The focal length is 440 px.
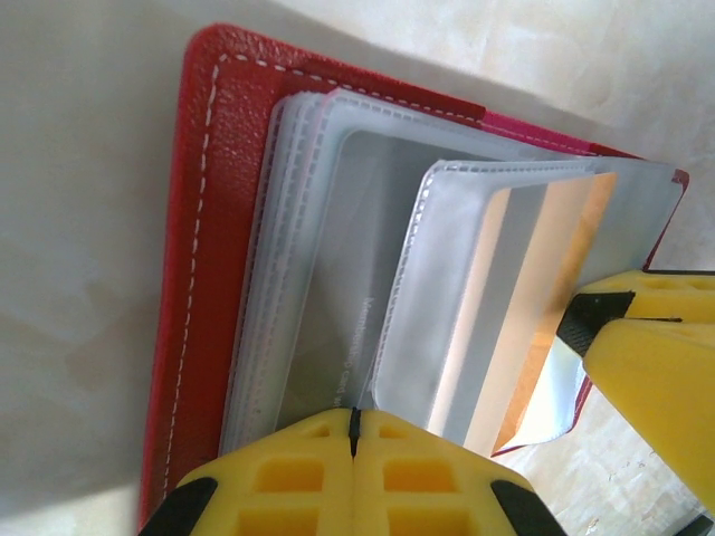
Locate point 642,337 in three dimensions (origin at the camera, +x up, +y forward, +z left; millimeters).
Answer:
(-14, 92, -62)

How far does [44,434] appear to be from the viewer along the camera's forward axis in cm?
7.2

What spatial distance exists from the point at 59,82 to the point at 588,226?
111 millimetres

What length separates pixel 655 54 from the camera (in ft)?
0.384

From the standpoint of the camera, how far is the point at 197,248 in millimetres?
67

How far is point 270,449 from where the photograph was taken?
72 millimetres

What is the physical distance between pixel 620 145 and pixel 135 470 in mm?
146

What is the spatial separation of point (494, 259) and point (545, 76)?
4.6 cm

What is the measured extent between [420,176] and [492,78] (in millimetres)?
36

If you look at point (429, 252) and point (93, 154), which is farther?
point (429, 252)

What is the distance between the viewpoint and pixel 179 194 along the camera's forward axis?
0.209ft

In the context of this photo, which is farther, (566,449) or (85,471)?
(566,449)

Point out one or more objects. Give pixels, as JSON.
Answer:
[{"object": "clear sleeve", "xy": [442, 279]}]

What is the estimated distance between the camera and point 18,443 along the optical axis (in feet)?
0.232

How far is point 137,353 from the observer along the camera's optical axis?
7.5cm

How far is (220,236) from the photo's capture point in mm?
68

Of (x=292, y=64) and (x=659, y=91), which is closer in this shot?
(x=292, y=64)

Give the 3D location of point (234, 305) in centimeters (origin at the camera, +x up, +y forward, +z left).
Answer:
(-0.6, 7.3, 1.9)
